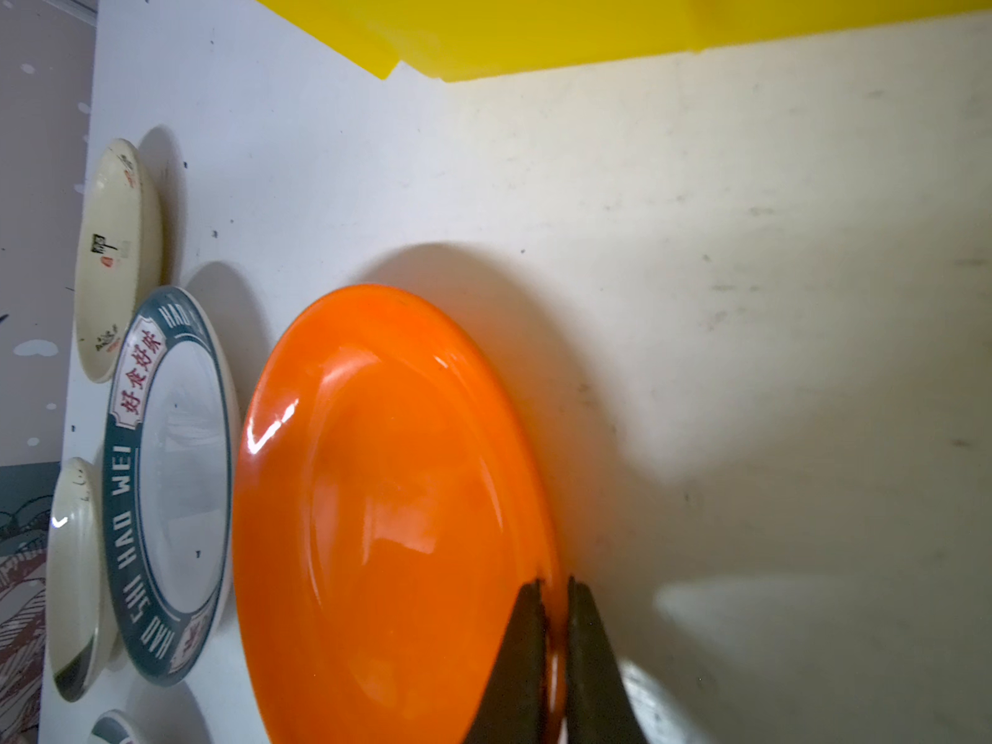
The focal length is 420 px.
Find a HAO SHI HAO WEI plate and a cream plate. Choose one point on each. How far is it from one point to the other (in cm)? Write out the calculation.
HAO SHI HAO WEI plate: pixel (174, 404), depth ≈ 23.9 cm
Cream plate: pixel (79, 615), depth ≈ 31.9 cm
Offset across the image ≈ 21.3 cm
Depth offset = 31.9 - 23.9 = 8.0 cm
Distance = √(offset across the image² + depth offset²) = √(21.3² + 8.0²) = 22.8 cm
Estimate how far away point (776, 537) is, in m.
0.081
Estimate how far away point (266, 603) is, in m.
0.154
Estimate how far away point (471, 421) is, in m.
0.106
